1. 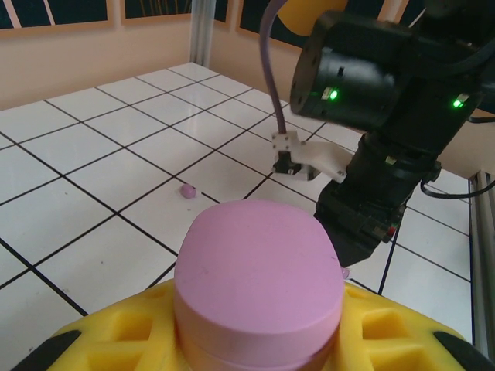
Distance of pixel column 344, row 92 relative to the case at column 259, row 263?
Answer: about 0.16 meters
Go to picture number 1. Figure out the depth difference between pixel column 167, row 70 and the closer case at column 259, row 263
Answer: about 0.67 meters
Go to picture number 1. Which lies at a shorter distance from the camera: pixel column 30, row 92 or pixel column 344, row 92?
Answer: pixel column 344, row 92
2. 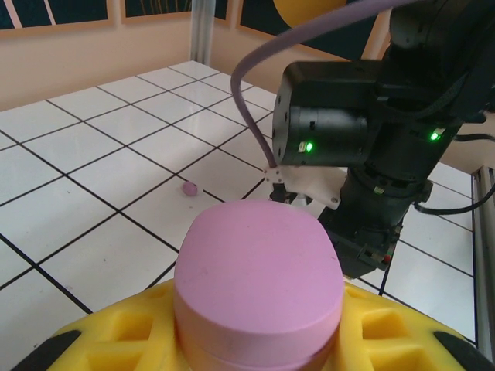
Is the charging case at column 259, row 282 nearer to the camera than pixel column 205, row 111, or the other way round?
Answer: the charging case at column 259, row 282
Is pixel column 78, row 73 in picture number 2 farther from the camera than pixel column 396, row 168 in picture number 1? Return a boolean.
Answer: true
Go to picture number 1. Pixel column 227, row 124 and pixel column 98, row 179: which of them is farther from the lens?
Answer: pixel column 227, row 124
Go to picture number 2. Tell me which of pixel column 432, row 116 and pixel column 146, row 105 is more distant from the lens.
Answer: pixel column 146, row 105
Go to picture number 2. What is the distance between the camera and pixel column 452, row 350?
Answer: about 0.06 meters
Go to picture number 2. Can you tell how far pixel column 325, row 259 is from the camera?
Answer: about 0.07 meters
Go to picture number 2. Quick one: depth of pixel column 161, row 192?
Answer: about 0.40 meters
